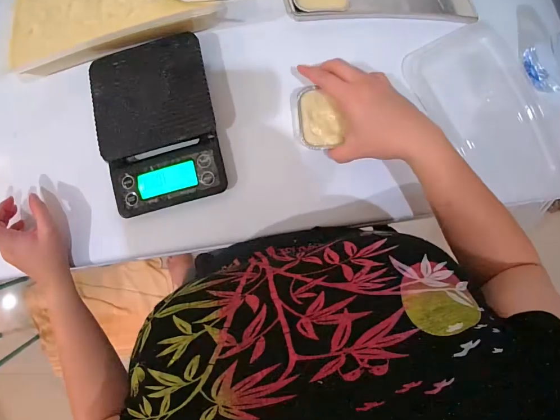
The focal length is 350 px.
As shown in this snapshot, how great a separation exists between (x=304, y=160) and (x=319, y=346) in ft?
0.795

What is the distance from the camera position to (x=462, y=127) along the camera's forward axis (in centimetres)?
41.9

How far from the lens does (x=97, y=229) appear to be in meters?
0.367

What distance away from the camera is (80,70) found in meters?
0.334

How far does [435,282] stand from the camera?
0.224m

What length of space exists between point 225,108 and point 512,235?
34.3cm

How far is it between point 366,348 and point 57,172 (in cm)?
39.2

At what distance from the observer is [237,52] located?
15.22 inches

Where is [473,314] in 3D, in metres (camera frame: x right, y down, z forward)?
(0.133, 0.068, 0.202)

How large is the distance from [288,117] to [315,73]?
6.2cm

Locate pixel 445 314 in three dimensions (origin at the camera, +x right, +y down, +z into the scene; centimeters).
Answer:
(10.9, 6.6, 20.0)

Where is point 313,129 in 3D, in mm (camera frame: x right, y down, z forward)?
(37, -88, 372)

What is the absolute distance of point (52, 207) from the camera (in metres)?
0.364

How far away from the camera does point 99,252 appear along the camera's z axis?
1.205 feet

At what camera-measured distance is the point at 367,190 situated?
15.90 inches

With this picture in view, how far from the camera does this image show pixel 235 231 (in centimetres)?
38.5

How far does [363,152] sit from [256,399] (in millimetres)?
248
